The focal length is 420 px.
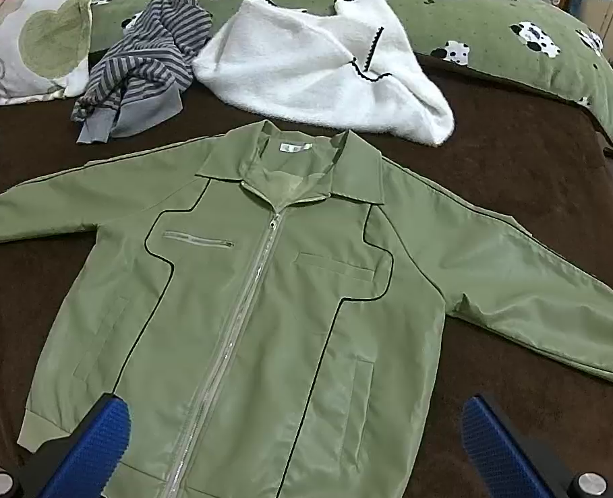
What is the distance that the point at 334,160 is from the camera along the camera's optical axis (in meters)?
0.706

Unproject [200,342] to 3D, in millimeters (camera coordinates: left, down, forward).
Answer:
(140, 123, 527)

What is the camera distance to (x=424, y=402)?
46.5 cm

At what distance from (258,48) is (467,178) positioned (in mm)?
512

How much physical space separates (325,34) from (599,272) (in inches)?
27.48

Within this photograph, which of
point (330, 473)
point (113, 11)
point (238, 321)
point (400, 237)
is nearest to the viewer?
point (330, 473)

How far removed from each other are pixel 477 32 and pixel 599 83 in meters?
0.349

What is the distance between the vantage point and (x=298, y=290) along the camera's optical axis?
578mm

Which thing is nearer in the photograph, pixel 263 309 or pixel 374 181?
pixel 263 309

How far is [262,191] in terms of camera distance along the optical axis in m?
0.676

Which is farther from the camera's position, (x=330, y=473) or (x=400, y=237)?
(x=400, y=237)

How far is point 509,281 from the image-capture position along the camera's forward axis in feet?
1.859

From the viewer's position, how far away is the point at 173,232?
63.8 centimetres

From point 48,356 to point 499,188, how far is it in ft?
2.595

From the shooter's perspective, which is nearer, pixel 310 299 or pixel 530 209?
pixel 310 299

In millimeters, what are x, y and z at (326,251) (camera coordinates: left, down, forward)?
(-29, 3, 615)

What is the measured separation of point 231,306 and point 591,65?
102.5cm

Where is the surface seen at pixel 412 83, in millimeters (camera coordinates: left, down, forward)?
(-218, -341, 789)

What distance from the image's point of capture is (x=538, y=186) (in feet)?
2.281

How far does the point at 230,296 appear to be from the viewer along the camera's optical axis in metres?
0.573

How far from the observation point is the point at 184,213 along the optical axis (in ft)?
2.165

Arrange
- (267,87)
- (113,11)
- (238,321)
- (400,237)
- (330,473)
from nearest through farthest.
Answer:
(330,473), (238,321), (400,237), (267,87), (113,11)

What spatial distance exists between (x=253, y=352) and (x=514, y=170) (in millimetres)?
585
